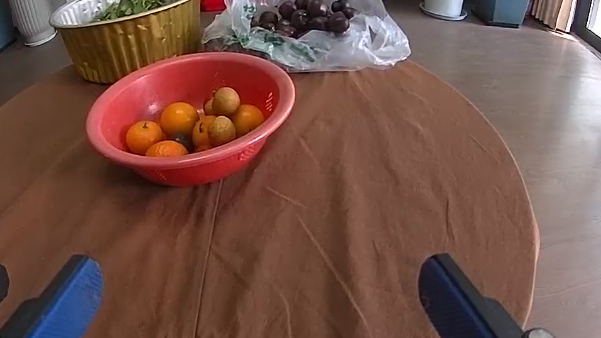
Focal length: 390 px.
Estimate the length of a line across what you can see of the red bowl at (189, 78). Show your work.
True size ≈ 18.0 cm
Opposite edges: (91, 143), (295, 95)
Size in pixels = √((295 - 91)² + (143 - 95)²) = 210 px
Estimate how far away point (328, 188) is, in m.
0.327
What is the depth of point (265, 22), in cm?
56.6
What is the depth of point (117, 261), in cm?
27.5
